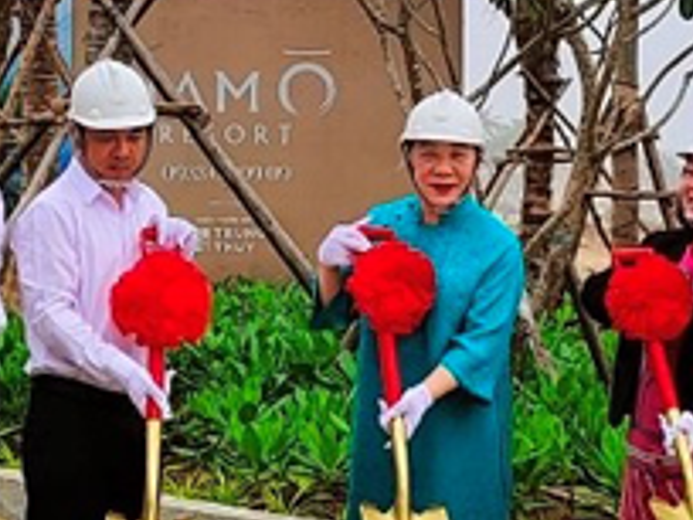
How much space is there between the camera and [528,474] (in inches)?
331

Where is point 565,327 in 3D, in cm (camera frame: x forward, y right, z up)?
(1208, 99, -31)

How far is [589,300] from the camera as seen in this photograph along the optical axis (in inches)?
235

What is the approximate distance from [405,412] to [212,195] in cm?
1240

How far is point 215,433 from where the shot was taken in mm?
9548

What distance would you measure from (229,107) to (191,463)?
9.18m

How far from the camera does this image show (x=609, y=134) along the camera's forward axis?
1083cm

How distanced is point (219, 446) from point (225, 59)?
9.25 meters

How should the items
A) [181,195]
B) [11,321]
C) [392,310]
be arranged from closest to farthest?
[392,310], [11,321], [181,195]

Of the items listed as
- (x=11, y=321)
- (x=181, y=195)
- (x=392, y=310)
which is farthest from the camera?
(x=181, y=195)

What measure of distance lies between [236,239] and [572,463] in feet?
31.8

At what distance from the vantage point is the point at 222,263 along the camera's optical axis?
59.2ft

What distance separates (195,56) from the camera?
1827cm

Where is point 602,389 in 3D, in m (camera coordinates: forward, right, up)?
(9.44, 0.91, -0.46)

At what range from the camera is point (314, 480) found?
341 inches

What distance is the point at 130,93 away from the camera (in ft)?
18.0

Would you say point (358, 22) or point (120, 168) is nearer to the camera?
point (120, 168)

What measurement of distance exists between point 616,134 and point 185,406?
2172 mm

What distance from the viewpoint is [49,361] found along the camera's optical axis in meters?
5.65

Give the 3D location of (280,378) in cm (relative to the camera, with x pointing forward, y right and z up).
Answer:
(1047, -26, -47)

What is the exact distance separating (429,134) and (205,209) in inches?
484

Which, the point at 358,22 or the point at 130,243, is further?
the point at 358,22

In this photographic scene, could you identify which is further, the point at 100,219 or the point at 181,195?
the point at 181,195
